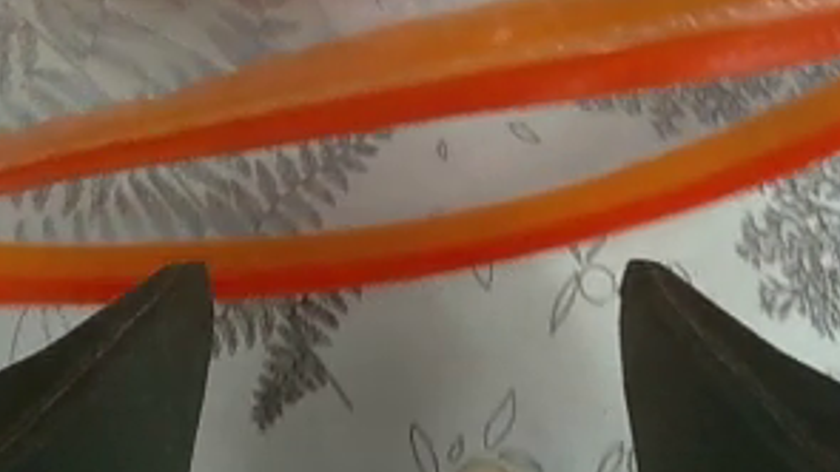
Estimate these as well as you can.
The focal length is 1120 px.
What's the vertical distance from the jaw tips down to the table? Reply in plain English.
I'd estimate 4.8 cm.

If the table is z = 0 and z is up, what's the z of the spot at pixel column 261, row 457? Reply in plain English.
Its height is 0.0 cm.

